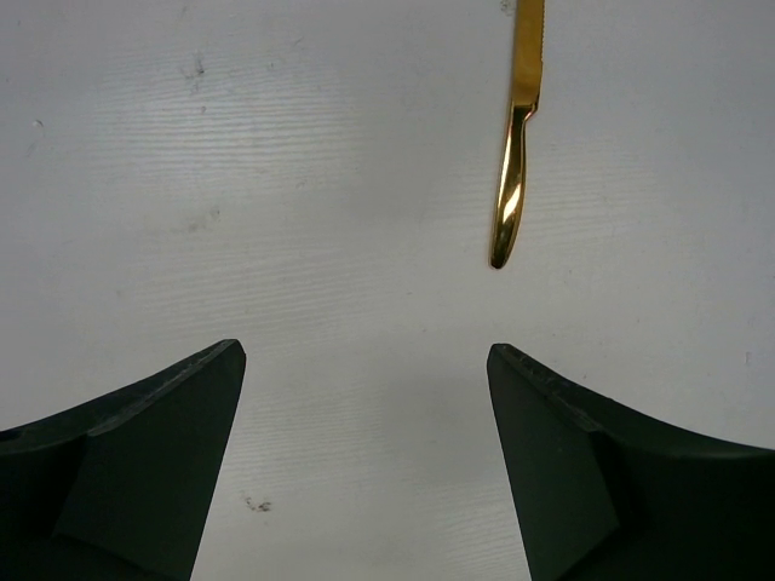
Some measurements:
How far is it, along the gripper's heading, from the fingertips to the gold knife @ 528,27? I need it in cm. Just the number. 23.4
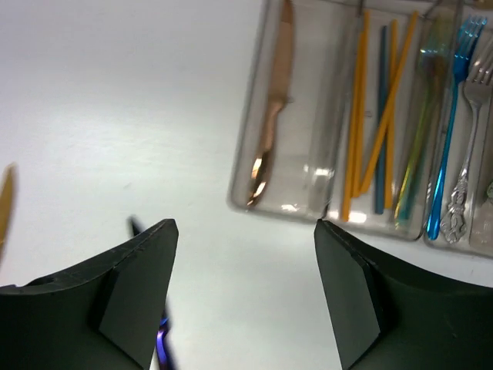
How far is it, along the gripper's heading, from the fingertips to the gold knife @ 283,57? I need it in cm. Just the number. 21.9
